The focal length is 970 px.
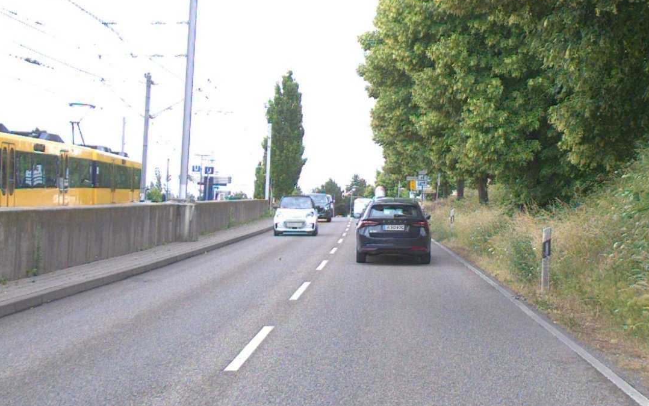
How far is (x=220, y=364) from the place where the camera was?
9120 millimetres

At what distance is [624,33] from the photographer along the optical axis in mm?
12859

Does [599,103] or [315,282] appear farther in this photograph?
[315,282]

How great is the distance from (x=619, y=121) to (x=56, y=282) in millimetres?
9201

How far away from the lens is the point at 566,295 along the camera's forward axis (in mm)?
14206

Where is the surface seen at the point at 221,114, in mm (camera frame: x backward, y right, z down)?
(-52356, -5412, -4475)

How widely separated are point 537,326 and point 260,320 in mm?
3443

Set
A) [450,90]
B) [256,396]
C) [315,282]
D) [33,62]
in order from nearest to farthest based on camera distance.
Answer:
[256,396], [315,282], [450,90], [33,62]

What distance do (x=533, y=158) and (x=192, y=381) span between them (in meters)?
20.6

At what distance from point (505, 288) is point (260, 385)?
9.41m

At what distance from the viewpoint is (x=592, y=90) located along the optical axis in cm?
1449

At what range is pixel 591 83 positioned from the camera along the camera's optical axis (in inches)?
571

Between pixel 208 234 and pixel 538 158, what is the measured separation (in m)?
11.6

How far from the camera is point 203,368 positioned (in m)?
8.92

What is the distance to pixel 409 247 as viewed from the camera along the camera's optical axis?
70.7ft

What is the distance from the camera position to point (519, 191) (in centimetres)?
2899

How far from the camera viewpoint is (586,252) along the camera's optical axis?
16.1m

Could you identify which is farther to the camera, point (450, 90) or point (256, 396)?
point (450, 90)

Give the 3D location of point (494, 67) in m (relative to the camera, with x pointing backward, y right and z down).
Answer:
(-25.32, 4.49, -3.42)

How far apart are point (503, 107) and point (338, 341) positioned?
16.0 metres

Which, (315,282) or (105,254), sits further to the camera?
(105,254)

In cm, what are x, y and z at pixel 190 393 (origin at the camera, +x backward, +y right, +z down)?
(-792, -106, 145)

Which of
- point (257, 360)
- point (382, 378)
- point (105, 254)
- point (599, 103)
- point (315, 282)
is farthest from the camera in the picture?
point (105, 254)
